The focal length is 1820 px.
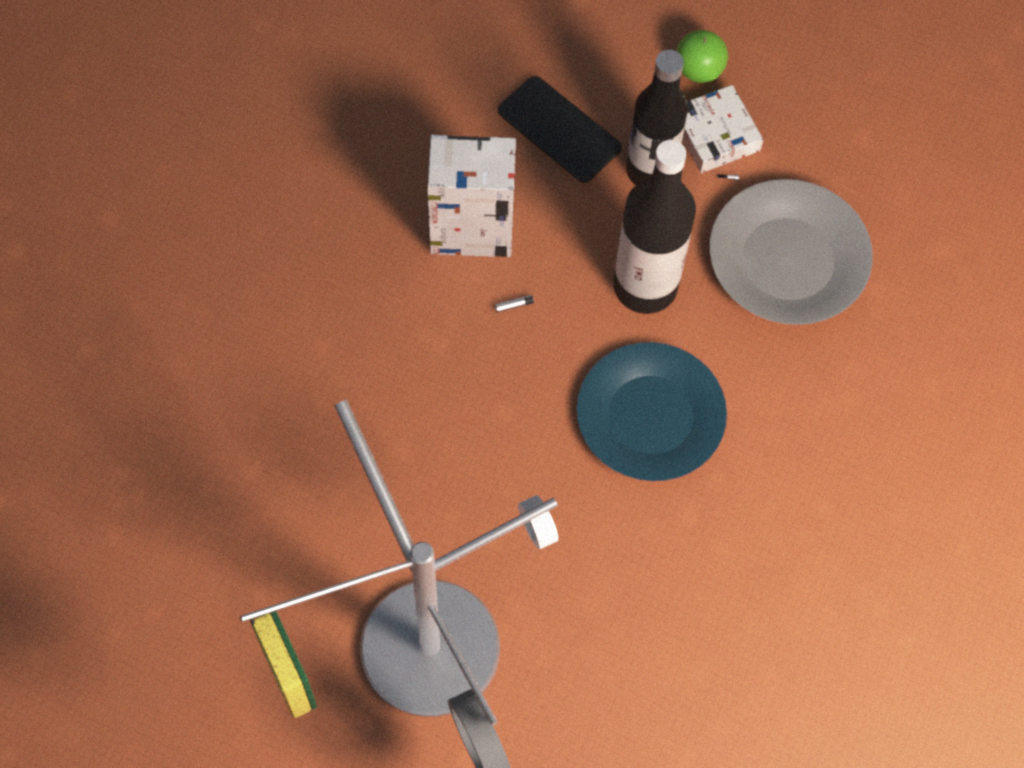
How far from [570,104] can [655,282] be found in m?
0.30

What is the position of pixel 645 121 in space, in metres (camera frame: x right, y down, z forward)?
(0.150, -0.295, 2.039)

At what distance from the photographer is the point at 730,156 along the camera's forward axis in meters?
2.17

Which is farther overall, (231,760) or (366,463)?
(231,760)

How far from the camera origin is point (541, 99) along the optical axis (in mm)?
2204

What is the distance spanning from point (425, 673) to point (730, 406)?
1.516ft

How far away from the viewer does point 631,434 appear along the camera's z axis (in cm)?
203.9

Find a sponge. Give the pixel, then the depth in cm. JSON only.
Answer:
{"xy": [284, 664], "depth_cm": 156.2}

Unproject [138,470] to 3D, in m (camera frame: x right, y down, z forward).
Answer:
(-0.415, 0.096, 2.016)

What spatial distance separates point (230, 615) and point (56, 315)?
418 mm

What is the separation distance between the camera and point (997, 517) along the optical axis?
201.3 centimetres

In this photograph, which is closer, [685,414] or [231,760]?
[231,760]

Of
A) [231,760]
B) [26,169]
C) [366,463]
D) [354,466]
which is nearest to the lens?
[366,463]

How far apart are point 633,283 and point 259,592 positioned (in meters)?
0.54

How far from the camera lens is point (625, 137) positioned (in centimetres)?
219.5

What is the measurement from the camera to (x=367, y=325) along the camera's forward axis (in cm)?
209.0

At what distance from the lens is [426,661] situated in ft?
6.31

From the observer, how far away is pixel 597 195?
85.15 inches
